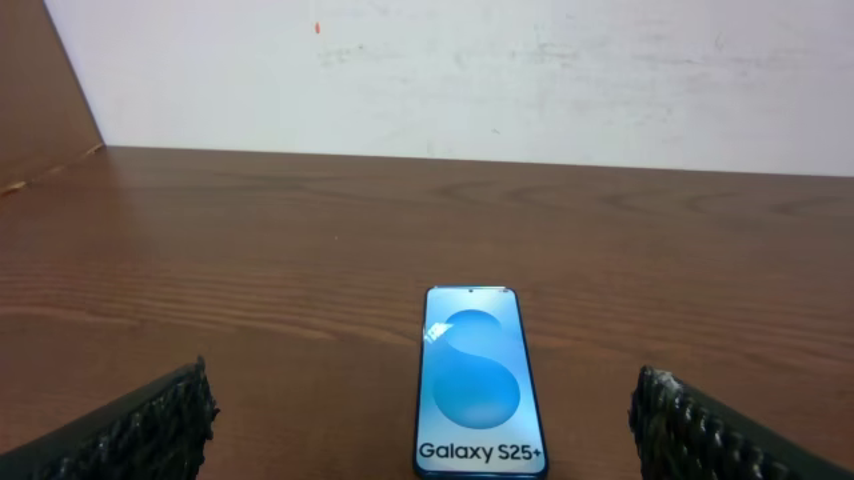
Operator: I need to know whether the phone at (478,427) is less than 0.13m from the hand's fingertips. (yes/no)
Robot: No
